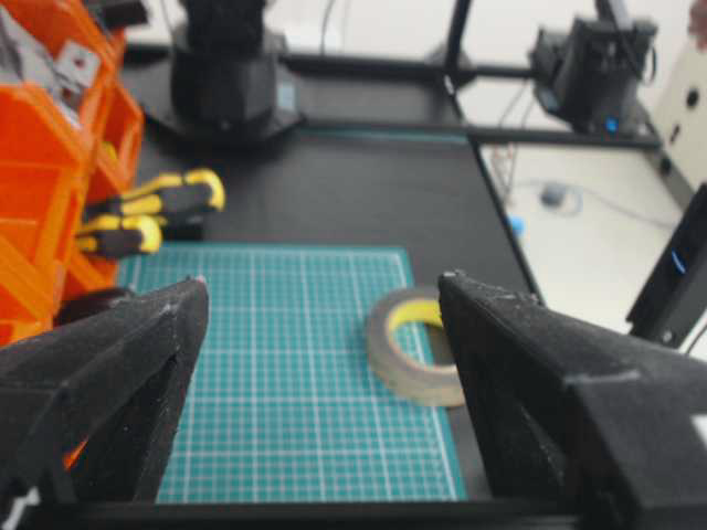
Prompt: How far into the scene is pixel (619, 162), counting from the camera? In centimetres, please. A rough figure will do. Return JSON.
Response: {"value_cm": 236}

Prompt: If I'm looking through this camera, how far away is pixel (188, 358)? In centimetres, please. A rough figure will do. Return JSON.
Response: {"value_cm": 15}

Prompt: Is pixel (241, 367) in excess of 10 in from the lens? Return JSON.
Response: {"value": true}

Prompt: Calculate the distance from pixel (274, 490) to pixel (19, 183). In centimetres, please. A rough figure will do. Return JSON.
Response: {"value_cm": 28}

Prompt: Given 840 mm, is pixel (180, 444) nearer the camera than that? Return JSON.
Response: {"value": true}

